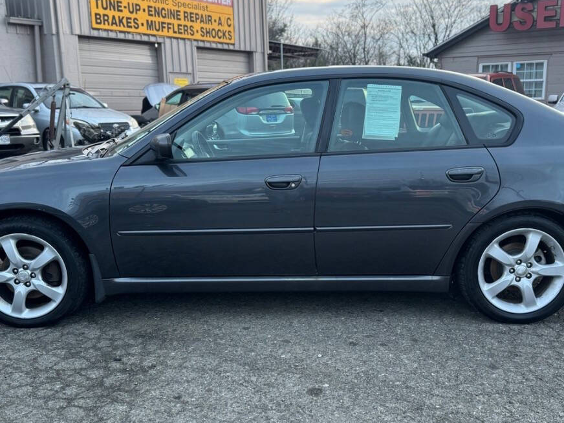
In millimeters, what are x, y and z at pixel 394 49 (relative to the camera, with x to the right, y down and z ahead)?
(6705, -9670, 38908)

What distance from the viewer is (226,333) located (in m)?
3.78

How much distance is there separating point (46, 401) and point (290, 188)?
1703 millimetres

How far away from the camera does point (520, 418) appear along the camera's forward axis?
110 inches

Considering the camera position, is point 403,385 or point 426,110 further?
point 426,110

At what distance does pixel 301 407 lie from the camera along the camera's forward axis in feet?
9.49

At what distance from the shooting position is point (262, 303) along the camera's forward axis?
14.1ft

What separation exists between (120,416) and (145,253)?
119 cm

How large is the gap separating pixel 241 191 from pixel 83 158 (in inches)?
42.1

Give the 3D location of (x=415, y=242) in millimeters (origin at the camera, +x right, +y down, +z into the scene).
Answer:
(783, 184, 3784)

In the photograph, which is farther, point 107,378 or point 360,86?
point 360,86

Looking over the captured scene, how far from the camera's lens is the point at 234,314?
4093mm

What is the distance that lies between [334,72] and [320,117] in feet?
1.07

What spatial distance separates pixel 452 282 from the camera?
402cm

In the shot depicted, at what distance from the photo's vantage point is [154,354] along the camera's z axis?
3.49m

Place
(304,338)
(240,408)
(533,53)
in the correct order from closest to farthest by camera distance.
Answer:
(240,408) < (304,338) < (533,53)

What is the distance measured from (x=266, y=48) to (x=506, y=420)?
22.2 metres

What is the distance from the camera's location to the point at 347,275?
12.7 ft

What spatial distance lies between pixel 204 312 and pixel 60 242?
38.9 inches

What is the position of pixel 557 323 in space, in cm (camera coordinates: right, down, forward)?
(168, 68, 391)

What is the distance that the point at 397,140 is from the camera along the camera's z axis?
3.84m

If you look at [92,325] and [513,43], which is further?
[513,43]

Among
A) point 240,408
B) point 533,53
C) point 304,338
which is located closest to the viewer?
point 240,408
